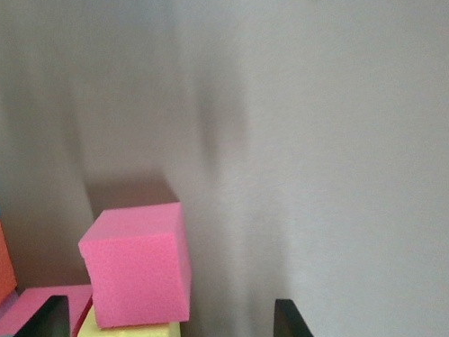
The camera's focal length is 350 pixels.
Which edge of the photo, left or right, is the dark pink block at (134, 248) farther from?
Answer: right
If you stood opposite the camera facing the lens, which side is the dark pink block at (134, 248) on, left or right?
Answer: right
